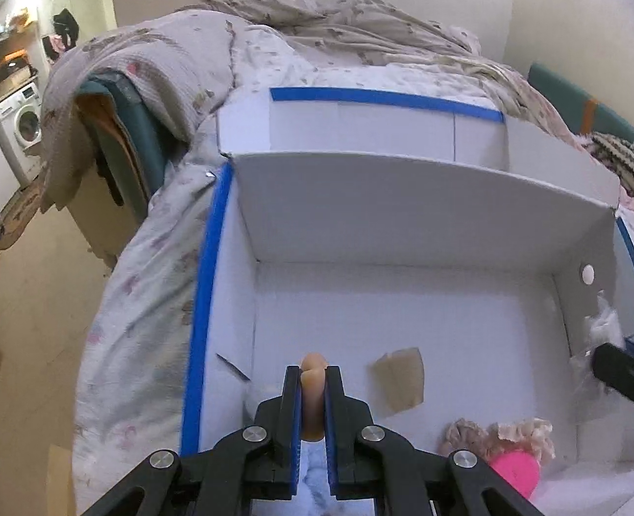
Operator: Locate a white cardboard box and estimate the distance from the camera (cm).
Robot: column 413, row 206, 20.4 cm
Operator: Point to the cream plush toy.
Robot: I can't find the cream plush toy in this picture.
